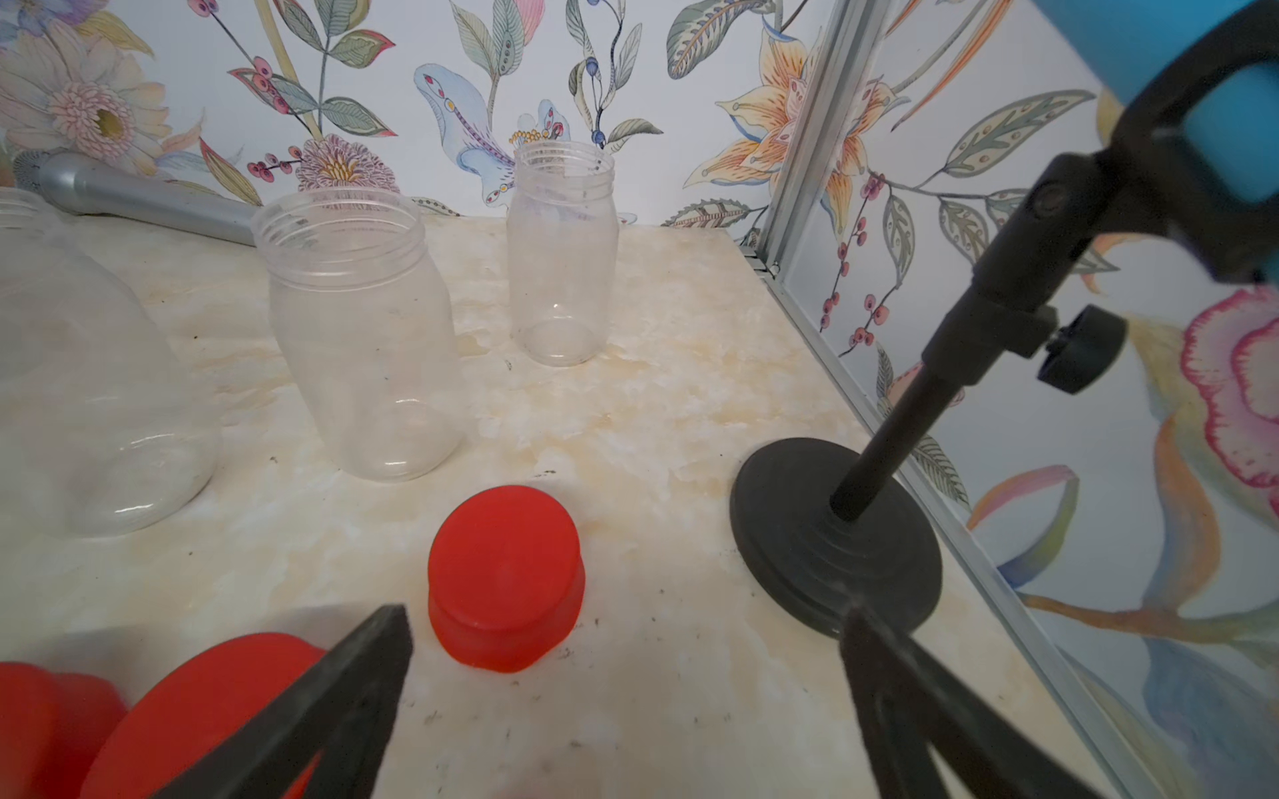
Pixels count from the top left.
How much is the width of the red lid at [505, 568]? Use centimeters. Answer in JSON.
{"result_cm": 6.5}
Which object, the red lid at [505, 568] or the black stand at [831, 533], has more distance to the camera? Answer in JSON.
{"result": "black stand"}
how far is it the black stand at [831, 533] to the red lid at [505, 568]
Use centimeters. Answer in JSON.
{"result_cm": 17.0}
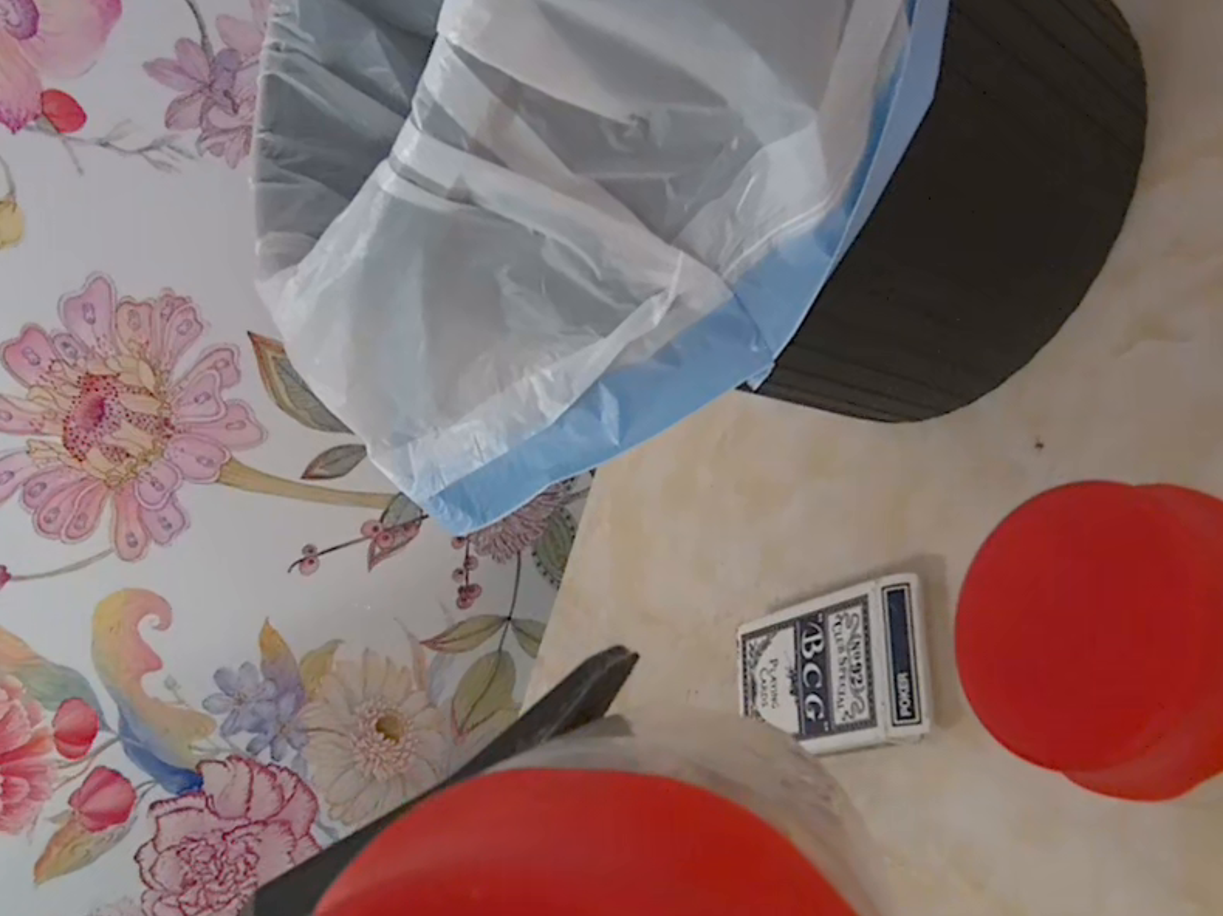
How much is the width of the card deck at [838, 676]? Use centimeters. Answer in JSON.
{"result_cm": 6.6}
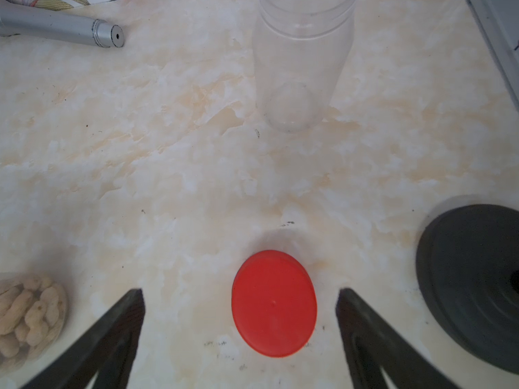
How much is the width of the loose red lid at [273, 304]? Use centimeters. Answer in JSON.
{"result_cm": 6.5}
